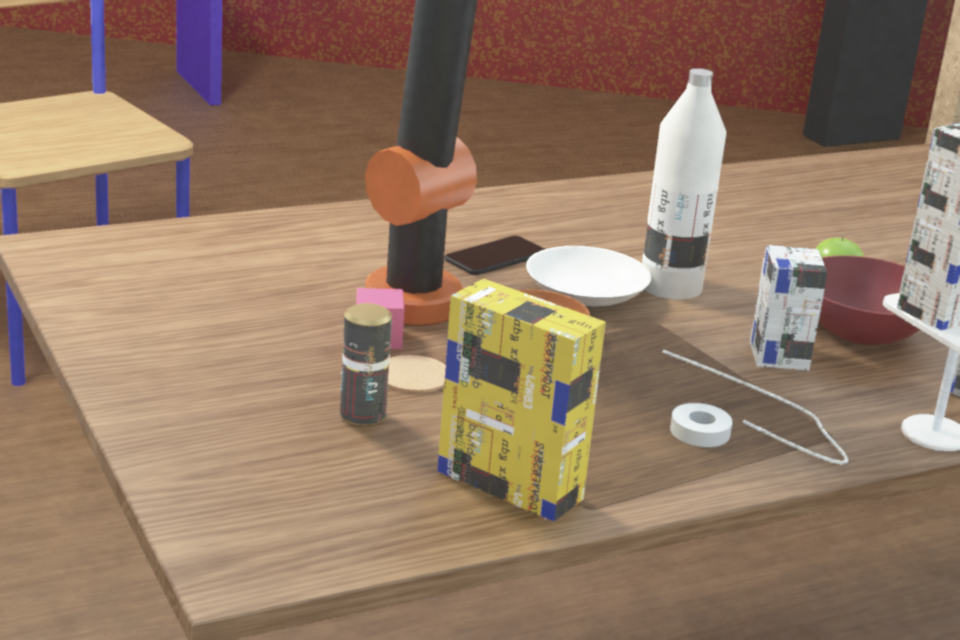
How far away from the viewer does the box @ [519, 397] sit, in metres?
1.63 m
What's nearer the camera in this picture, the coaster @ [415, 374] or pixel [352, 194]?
The coaster @ [415, 374]
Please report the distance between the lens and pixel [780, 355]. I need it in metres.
2.02 m
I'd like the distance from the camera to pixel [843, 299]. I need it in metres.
2.20 m
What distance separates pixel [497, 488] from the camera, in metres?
1.69 m
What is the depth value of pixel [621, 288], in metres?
2.20 m
